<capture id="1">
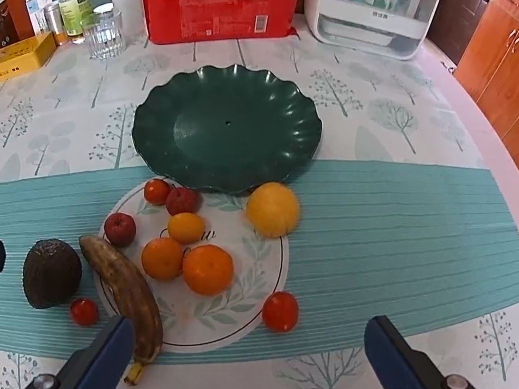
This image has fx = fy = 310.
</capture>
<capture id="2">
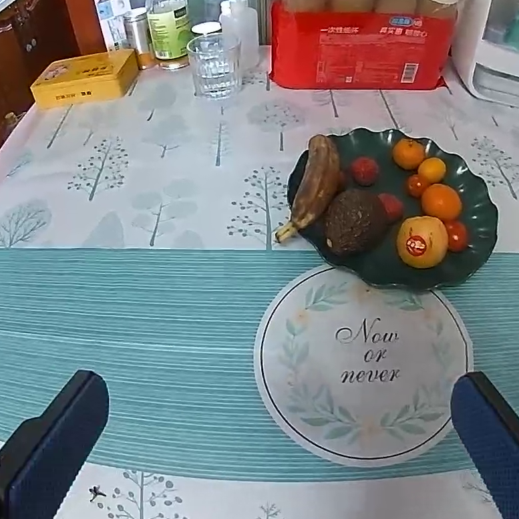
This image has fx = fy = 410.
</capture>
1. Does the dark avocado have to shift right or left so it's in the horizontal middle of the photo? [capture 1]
Right.
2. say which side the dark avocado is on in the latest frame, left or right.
Right.
